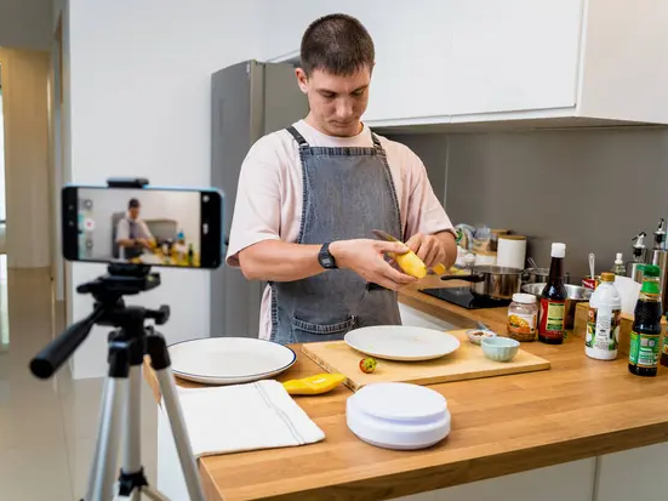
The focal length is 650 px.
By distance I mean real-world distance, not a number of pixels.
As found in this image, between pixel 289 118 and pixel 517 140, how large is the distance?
1155 mm

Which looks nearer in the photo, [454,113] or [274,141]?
[274,141]

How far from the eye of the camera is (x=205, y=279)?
3.79m

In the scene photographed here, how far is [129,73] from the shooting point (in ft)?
11.5

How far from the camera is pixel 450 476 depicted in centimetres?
98

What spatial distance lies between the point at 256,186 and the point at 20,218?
5903 mm

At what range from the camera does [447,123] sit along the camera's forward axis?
7.28 feet

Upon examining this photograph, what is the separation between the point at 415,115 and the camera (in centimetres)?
234

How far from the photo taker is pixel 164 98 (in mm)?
3591

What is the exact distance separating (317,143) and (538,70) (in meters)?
0.65

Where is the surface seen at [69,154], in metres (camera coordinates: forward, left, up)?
(3.50, 1.43, 0.52)

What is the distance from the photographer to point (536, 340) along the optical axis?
1641mm

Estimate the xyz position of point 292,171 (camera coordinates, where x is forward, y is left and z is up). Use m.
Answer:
(1.62, 0.10, 0.20)

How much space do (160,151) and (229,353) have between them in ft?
8.13

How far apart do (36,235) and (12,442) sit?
4442 millimetres

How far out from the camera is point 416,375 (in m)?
1.31

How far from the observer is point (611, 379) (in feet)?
4.52

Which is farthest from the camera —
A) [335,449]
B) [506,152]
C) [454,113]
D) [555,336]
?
[506,152]

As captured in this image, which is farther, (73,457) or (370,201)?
(73,457)

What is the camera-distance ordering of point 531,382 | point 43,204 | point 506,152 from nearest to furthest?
point 531,382 → point 506,152 → point 43,204

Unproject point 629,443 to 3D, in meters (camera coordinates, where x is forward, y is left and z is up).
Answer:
(1.13, -0.51, -0.33)

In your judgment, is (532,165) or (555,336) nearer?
(555,336)

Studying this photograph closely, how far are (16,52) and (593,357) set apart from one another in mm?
6526
